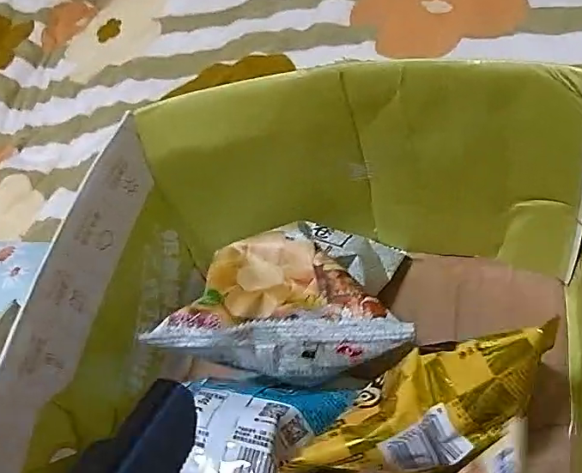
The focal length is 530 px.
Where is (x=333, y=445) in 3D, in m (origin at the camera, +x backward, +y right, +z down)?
(-0.189, 0.014, 0.079)

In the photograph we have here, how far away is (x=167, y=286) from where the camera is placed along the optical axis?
1.009 ft

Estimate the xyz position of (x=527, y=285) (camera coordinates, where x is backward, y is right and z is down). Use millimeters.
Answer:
(-266, 128, 27)

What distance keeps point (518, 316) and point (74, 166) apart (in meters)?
0.766

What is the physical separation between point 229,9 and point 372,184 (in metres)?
0.832

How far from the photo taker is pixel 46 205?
784 millimetres

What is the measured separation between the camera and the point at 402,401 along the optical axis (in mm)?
182

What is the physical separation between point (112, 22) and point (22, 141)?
0.337 m

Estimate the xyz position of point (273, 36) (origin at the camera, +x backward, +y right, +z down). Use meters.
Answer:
(-0.865, -0.041, -0.342)

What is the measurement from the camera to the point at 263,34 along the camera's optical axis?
2.898 ft

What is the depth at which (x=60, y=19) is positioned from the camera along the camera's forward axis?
1244 millimetres

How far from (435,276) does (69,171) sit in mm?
715

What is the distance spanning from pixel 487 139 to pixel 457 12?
0.611m

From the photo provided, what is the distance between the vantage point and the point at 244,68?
82.4 centimetres

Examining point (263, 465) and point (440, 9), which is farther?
point (440, 9)

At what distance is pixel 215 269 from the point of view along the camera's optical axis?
24.6 centimetres

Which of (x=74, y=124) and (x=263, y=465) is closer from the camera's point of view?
(x=263, y=465)

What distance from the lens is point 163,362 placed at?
299 millimetres

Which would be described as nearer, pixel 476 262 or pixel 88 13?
pixel 476 262

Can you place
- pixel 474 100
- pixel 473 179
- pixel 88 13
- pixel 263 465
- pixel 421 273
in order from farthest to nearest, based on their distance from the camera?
pixel 88 13 → pixel 421 273 → pixel 473 179 → pixel 474 100 → pixel 263 465

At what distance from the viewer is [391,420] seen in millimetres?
181

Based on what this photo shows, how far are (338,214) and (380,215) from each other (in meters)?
0.025

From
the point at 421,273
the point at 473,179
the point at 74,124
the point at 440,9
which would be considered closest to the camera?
the point at 473,179
